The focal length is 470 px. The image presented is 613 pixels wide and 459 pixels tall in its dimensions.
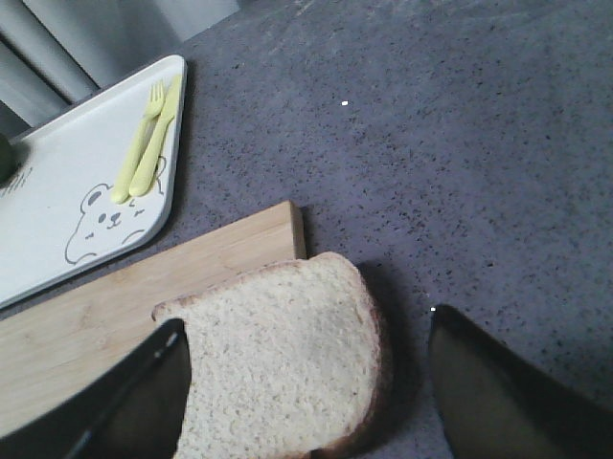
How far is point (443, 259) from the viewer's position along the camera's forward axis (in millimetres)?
258

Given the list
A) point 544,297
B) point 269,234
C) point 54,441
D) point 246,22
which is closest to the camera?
point 54,441

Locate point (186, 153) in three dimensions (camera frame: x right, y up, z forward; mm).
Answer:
(-110, 61, 443)

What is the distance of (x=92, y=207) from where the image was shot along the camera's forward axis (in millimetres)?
461

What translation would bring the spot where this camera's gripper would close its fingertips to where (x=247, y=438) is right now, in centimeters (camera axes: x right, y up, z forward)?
(-2.9, -6.9, 10.2)

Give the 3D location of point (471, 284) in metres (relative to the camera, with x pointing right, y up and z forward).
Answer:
(0.086, -0.034, 0.242)

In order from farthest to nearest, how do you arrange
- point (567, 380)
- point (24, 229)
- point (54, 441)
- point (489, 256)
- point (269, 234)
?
point (24, 229) → point (269, 234) → point (489, 256) → point (567, 380) → point (54, 441)

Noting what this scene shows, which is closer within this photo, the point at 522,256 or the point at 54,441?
the point at 54,441

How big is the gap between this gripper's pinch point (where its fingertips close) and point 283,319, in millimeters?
130

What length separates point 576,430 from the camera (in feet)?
0.209

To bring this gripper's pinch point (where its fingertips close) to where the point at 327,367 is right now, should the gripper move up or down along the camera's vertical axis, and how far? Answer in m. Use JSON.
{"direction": "down", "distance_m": 0.037}

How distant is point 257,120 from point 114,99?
25.0cm

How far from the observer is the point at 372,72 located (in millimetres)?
381

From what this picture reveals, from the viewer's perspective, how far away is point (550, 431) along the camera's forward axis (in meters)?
0.064

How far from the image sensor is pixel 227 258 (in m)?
0.313

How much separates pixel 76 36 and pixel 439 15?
0.442 meters

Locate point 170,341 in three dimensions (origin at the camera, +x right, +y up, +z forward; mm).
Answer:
(-28, -26, 98)

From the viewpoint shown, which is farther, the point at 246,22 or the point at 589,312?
the point at 246,22

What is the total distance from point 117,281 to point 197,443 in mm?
164

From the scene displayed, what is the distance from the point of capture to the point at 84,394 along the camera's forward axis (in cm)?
8.1

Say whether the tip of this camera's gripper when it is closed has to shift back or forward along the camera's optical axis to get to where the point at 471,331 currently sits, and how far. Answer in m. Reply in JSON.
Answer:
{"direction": "back", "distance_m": 0.019}

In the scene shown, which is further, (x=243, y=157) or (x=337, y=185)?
(x=243, y=157)

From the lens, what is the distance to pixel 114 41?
2.007 ft

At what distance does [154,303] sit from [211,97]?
0.242 m

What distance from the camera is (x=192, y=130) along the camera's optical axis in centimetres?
46.2

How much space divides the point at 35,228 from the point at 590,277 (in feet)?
1.611

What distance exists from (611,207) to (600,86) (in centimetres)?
8.4
